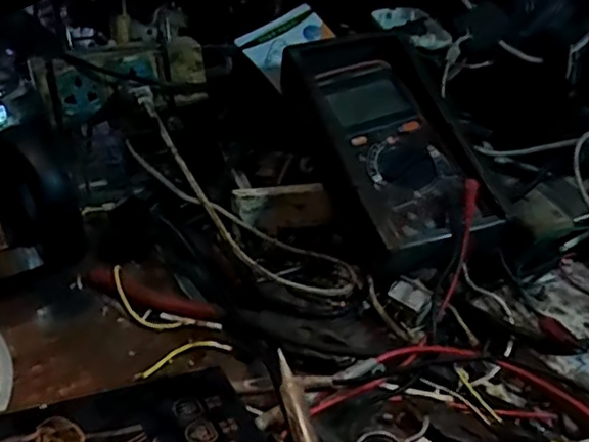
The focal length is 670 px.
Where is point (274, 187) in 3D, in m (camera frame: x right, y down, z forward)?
(-0.016, -0.027, 0.556)

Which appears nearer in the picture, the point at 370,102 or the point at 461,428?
the point at 461,428

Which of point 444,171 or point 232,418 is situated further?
point 444,171

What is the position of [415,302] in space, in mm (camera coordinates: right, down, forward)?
(84, 56, 464)

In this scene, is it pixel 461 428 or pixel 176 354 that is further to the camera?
pixel 176 354

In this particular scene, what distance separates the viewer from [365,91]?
54.9 centimetres

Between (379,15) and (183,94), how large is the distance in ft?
0.99

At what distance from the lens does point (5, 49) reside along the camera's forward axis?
51.5cm

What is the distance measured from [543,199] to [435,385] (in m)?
0.24

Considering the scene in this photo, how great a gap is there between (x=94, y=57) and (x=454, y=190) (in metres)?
0.29

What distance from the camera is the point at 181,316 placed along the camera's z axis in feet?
1.53

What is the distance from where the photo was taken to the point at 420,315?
0.46 m

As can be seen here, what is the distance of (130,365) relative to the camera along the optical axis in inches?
16.76

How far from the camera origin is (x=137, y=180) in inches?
24.14

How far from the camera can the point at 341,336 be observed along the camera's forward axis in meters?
0.46

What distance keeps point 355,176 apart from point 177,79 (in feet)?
0.57

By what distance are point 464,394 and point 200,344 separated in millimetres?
171

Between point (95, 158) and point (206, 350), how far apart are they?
0.856ft

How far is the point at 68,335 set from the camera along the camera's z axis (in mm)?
450

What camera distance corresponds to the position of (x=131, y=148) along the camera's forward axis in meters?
0.60

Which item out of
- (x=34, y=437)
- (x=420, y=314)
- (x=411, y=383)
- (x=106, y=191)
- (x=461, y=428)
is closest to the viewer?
(x=34, y=437)

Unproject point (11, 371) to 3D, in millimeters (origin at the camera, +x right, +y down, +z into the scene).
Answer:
(-172, 92, 414)

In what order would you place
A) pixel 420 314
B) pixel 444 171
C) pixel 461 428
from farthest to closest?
pixel 444 171 > pixel 420 314 > pixel 461 428
